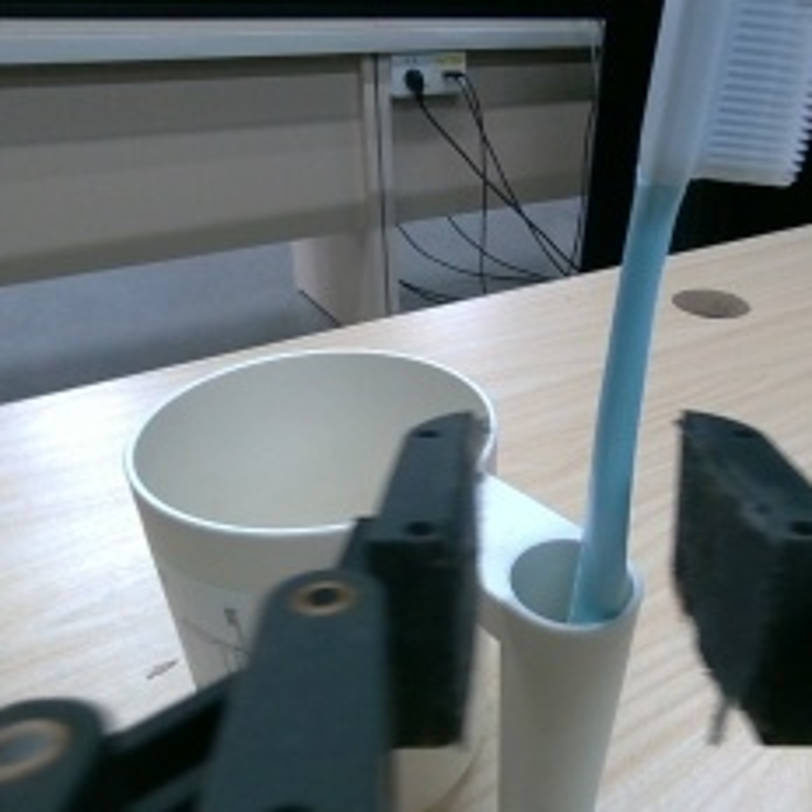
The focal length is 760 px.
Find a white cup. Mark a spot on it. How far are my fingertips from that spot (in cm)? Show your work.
Where the fingertips would meet: at (582, 470), depth ~ 11.4 cm
White cup: at (264, 453), depth ~ 19.3 cm
Ahead = object depth - fingertip depth = 19.3 - 11.4 = 7.9 cm
Right of the fingertips ~ -7.4 cm
Down from the fingertips ~ 0.1 cm
Total distance = sqrt(ahead**2 + right**2 + down**2) = sqrt(7.9**2 + (-7.4)**2 + 0.1**2) = 10.8 cm
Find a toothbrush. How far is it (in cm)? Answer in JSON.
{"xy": [736, 92], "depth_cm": 7.9}
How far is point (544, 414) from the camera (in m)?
0.361
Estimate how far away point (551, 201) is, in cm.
187.0
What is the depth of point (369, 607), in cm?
6.7
